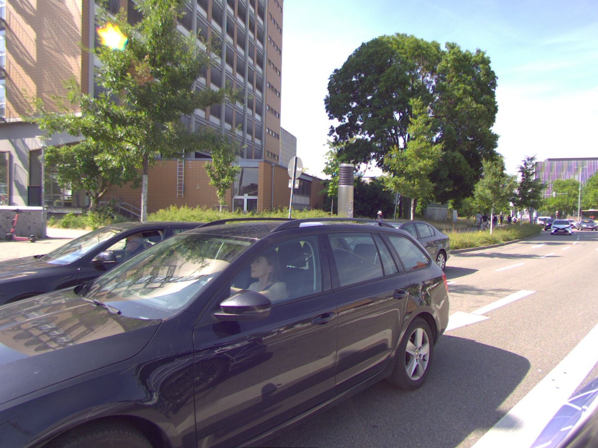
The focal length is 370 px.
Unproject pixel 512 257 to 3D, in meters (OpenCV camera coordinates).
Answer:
(8.12, 1.24, 14.68)

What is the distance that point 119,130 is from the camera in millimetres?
7417

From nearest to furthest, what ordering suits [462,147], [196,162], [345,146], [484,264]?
[484,264]
[196,162]
[462,147]
[345,146]

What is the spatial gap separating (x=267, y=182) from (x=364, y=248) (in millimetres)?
24549

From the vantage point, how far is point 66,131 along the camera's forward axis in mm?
7119

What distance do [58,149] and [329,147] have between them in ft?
198

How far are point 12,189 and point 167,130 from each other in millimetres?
27925

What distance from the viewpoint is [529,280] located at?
30.5 ft

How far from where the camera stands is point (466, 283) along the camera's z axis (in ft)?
29.0

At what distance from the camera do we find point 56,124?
280 inches

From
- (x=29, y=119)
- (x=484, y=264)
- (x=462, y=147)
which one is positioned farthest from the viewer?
(x=462, y=147)

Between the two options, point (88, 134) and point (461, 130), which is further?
point (461, 130)

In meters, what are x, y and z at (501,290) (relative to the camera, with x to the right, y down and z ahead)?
(4.17, 1.32, 7.95)

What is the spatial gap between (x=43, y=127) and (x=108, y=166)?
1439 millimetres

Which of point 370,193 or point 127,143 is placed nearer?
point 127,143

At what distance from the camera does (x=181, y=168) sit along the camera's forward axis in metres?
28.0

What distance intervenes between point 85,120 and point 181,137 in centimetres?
197

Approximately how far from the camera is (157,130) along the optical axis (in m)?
7.75

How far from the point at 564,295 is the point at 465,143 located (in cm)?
2751

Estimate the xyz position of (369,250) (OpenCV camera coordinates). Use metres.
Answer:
(0.65, 0.24, 3.50)

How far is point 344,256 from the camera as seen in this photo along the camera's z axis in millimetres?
3658

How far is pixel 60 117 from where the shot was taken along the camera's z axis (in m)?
7.06

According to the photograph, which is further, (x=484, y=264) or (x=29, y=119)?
(x=484, y=264)
